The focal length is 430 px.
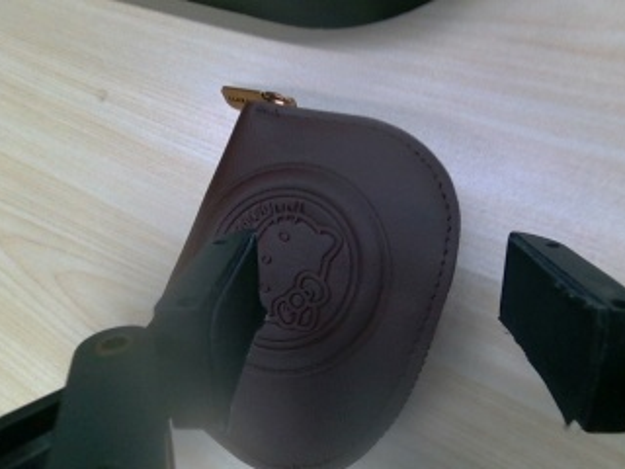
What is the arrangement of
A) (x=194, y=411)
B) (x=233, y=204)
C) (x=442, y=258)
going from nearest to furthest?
1. (x=194, y=411)
2. (x=442, y=258)
3. (x=233, y=204)

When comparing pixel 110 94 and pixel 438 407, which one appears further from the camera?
pixel 110 94

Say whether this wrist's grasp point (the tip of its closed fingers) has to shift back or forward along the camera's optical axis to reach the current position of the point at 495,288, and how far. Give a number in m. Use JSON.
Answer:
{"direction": "forward", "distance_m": 0.023}

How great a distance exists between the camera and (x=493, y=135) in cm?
13.9

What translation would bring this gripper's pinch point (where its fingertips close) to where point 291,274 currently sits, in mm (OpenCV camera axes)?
(-23, 6, 17)

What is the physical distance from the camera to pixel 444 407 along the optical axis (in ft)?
0.442

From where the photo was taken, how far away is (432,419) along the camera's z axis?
0.445ft

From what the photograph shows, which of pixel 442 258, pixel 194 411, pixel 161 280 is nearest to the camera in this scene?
pixel 194 411

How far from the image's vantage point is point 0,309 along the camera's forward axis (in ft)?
0.654

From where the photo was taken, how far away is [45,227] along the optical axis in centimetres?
19.7

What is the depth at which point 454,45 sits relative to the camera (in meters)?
0.147

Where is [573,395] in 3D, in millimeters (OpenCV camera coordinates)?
(46, 28, 71)

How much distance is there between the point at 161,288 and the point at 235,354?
102mm

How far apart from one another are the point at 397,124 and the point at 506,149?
0.038 meters

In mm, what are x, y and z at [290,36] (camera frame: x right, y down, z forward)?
(-9, -78, 168)

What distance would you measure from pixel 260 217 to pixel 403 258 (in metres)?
0.046

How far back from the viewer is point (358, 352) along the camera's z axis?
12.0 centimetres

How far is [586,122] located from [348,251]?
88mm

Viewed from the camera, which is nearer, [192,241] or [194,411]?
[194,411]

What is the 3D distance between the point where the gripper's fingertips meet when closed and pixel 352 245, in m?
0.015

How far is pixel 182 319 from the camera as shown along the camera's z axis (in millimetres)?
70

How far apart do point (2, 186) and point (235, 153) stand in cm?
13.6

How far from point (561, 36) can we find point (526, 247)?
9.2 centimetres

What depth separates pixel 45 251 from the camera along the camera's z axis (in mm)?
195

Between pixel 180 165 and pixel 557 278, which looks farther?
pixel 180 165

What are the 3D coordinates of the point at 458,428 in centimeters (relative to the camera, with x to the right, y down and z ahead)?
(4.7, 6.2, 13.3)

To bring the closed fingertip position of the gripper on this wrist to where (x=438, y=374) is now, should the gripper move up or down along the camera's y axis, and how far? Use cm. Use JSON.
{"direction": "down", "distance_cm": 4.0}
